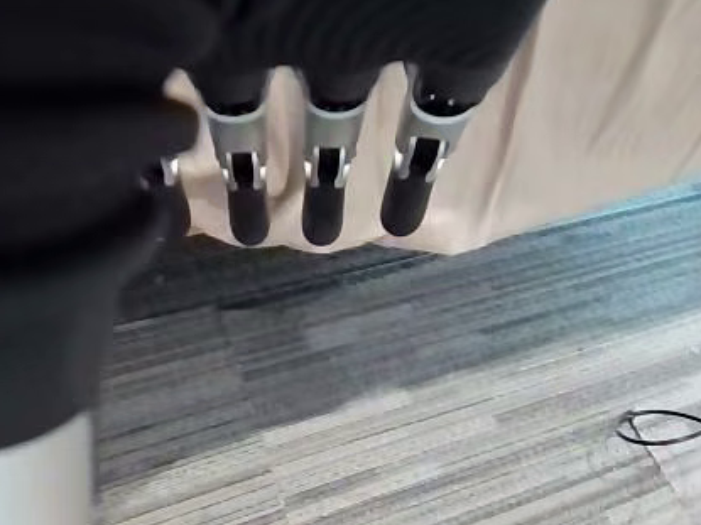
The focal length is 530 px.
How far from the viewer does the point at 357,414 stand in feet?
2.11

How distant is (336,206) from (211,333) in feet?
1.66

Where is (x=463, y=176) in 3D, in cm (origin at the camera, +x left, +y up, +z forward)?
(-8.0, 5.9, 39.9)

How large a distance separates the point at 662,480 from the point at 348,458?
0.42m

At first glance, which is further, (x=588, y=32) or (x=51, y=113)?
(x=588, y=32)

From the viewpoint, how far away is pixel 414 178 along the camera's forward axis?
16.6cm

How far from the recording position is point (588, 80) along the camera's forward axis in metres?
0.41

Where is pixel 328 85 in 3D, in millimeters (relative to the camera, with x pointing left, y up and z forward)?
(6, 43, 140)

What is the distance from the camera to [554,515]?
2.057ft

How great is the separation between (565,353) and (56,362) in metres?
0.79

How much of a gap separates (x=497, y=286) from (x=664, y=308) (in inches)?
10.74

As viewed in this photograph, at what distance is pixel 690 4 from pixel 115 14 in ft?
1.47

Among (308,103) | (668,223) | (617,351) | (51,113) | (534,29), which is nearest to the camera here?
(51,113)

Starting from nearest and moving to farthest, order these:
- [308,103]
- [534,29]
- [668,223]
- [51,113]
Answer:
[51,113], [308,103], [534,29], [668,223]

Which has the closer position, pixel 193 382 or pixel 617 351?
pixel 193 382

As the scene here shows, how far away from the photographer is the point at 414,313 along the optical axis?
29.44 inches

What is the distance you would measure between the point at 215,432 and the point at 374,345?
0.24m

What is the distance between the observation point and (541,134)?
421 millimetres

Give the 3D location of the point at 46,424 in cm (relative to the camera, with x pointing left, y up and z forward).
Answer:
(4.0, -2.1, 6.5)

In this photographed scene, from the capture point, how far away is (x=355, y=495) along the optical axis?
1.928 ft

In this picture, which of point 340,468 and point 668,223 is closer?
point 340,468

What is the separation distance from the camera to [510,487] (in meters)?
0.64

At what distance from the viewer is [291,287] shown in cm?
72.5
